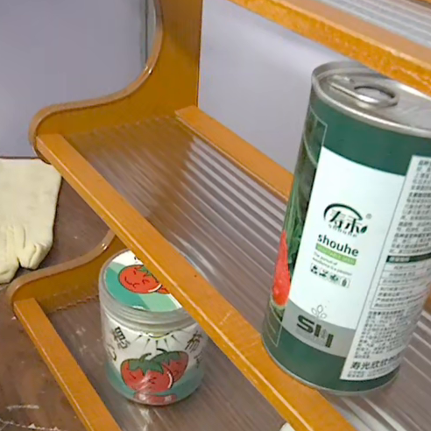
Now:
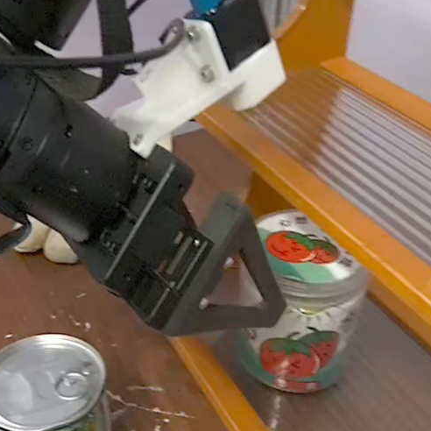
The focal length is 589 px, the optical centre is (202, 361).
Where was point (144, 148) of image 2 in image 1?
moved
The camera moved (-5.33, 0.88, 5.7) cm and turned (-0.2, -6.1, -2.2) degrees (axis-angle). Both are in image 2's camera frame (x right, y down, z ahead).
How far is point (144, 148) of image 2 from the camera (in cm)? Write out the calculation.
Match in image 1: it moved, so can't triangulate
Depth by eye ~ 27.5 cm
